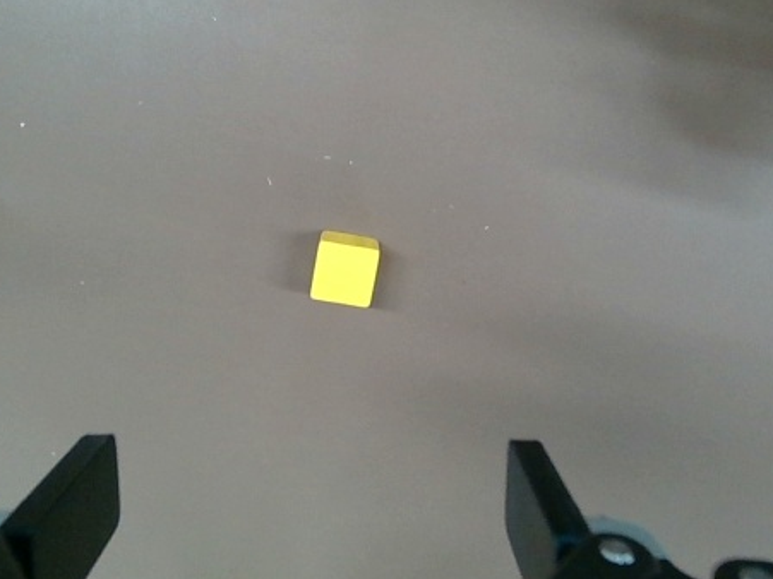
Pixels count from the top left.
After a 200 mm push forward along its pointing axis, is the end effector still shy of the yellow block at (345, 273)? yes
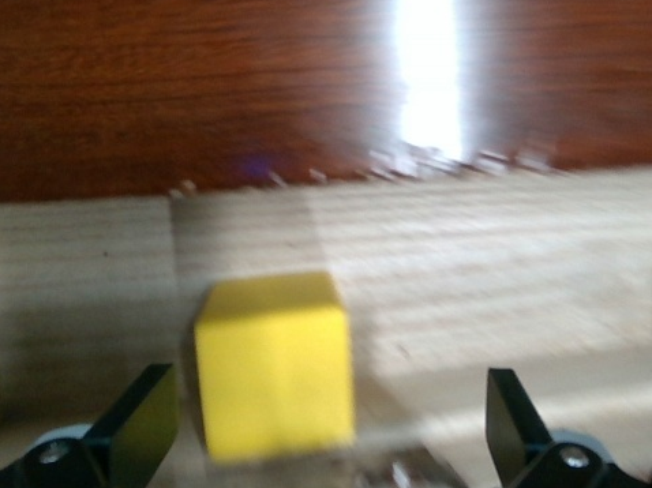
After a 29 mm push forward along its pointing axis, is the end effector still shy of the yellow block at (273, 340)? no
